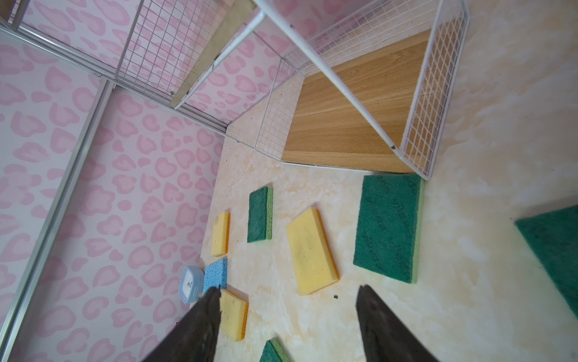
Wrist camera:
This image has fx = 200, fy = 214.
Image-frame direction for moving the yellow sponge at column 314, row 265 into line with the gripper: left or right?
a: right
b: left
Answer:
b
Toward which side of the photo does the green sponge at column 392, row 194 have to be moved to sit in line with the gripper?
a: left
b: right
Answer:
a
